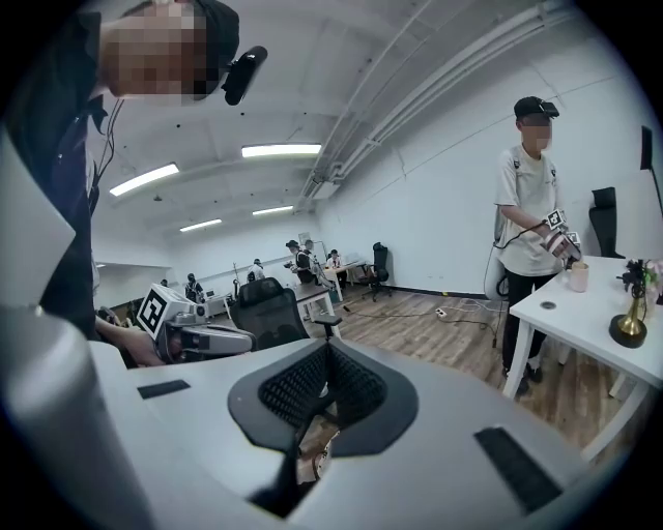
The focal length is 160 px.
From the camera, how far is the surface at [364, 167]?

~3.02 m.

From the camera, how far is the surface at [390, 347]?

~1.48 m.

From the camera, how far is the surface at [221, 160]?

~2.35 m.

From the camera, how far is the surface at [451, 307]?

~1.77 m.

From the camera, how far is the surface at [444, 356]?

~1.07 m.

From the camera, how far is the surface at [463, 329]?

~1.29 m.

